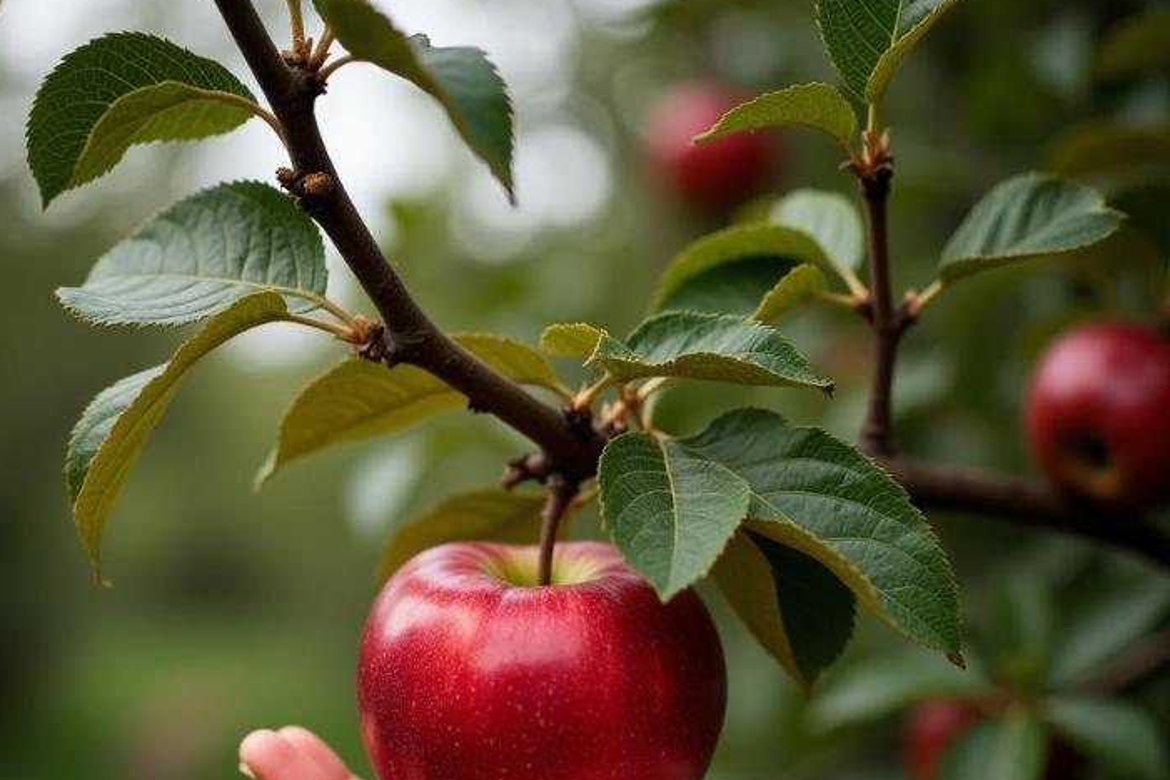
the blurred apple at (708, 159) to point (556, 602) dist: 60 cm
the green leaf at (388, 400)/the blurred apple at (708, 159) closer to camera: the green leaf
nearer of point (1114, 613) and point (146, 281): point (146, 281)
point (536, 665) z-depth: 49 cm
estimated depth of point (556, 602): 50 cm
